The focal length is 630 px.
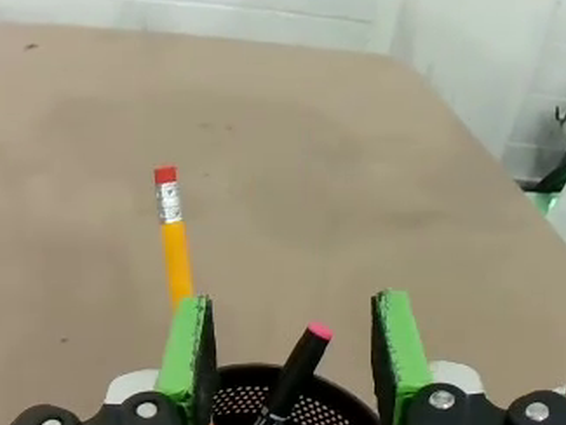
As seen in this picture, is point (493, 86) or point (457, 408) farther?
point (493, 86)

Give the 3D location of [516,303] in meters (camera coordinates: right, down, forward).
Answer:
(0.162, 0.066, 0.417)

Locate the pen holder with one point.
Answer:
(298, 418)

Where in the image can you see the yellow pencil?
(178, 255)

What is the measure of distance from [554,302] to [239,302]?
9.00 inches

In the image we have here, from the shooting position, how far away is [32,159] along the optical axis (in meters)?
0.448

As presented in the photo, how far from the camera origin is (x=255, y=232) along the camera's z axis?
432mm

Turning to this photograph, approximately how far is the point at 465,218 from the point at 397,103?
0.204m

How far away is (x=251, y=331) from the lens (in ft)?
1.166

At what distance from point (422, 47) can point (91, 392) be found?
159.3 centimetres

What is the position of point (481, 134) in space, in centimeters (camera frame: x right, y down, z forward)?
(63.3, -23.9, 193.2)

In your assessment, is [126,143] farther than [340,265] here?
Yes

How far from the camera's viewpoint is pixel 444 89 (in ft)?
5.917

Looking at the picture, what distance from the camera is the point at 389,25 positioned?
1699 millimetres

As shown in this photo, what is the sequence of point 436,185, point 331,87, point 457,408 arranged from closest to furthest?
point 457,408
point 436,185
point 331,87

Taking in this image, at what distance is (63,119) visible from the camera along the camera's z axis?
505mm

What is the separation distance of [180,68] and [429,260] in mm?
332

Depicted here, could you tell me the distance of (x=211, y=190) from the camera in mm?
461

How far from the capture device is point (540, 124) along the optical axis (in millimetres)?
2022
